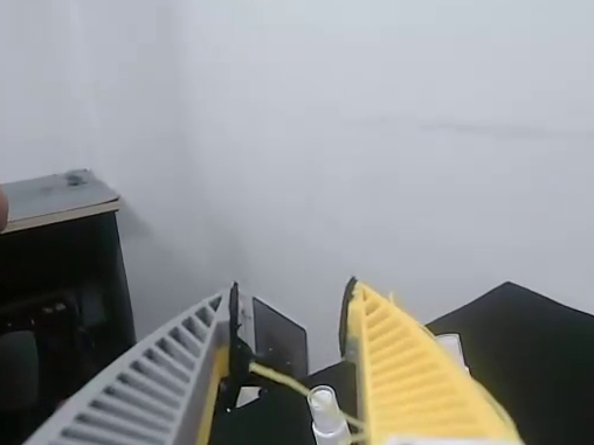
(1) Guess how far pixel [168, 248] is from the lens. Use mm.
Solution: I'd estimate 1647 mm.
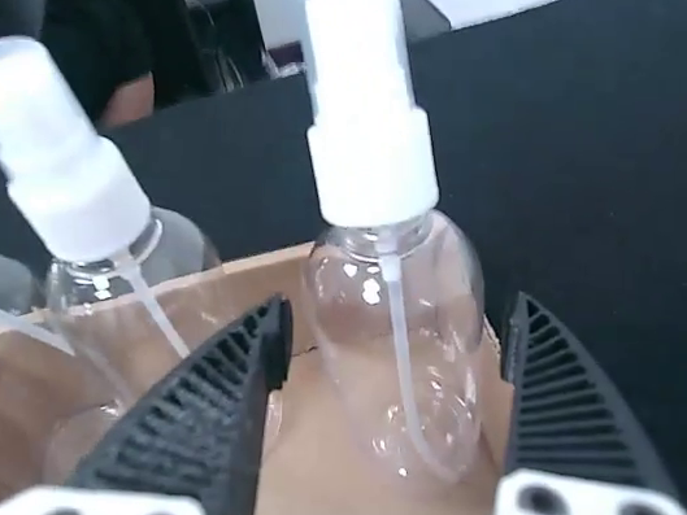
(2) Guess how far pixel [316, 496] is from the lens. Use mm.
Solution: I'd estimate 183 mm.
